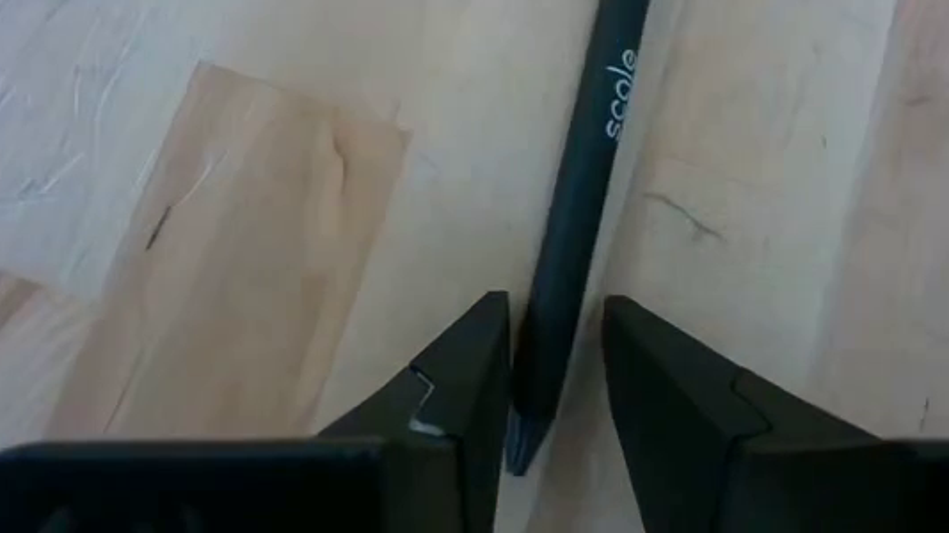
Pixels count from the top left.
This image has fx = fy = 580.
(1) For this image, determine the depth of the black pen at (589, 162). (Unit: mm) Reply in plain English.
Solution: Looking through the camera, the black pen at (589, 162) is about 98 mm away.
(2) Distance and direction, both horizontal and vertical, from the gripper's aim to the black pen at (589, 162)? (Unit: mm) Reply in plain English.
Solution: To line the gripper up with the black pen at (589, 162), it should move 4 mm to the right and 31 mm up.
